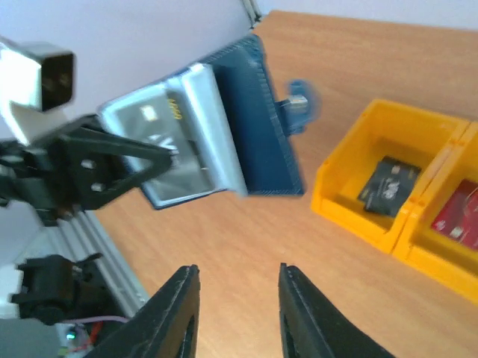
Is the red card sitting left or right of the fingertips?
Right.

Project the fingertip-to-red card vector onto the approach axis: how long is it in m?
~0.23 m.

